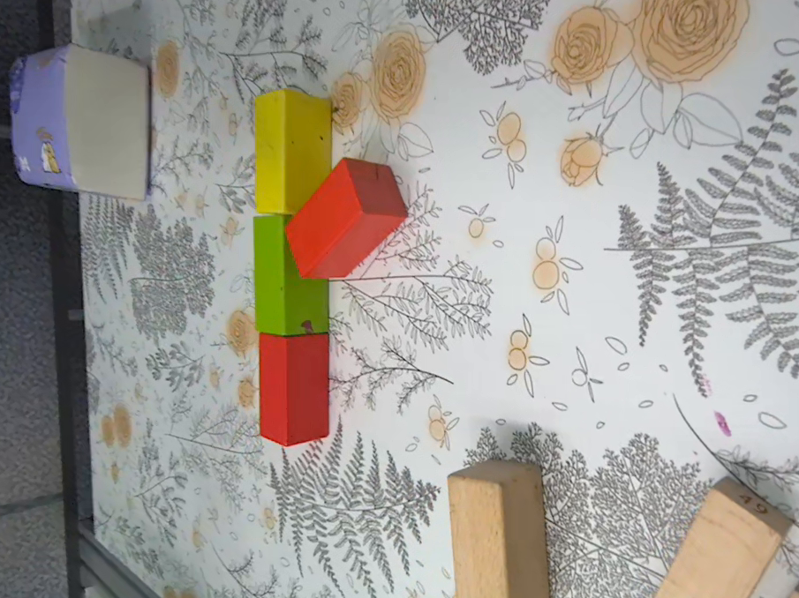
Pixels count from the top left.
1. Can you tell how far the yellow block at (292,116) is from the camera (cm)?
31.0
2. Do you know how wide the yellow block at (292,116) is (cm)?
4.0
3. which is nearer, the green block at (292,303) or the tan block at (734,539)
tan block
